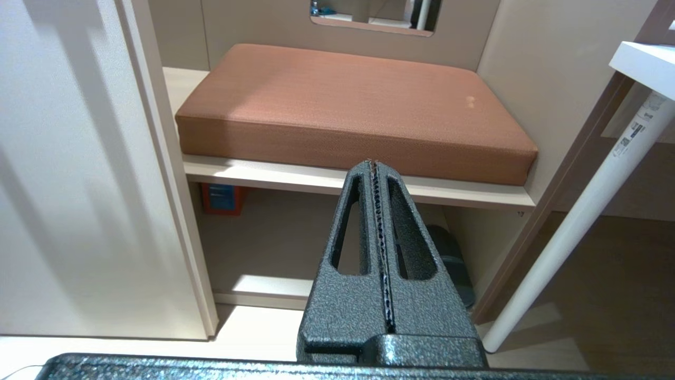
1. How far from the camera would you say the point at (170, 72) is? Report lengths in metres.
Around 0.958 m.
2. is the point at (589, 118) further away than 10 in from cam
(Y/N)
Y.
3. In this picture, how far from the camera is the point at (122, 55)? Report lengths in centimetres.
40.0 cm from the camera.
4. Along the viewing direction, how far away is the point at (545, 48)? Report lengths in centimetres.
Roughly 65.3 cm from the viewpoint.
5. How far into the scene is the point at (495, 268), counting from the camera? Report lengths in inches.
The camera is 30.0 in from the point at (495, 268).
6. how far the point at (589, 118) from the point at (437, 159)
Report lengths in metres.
My estimate is 0.241 m.
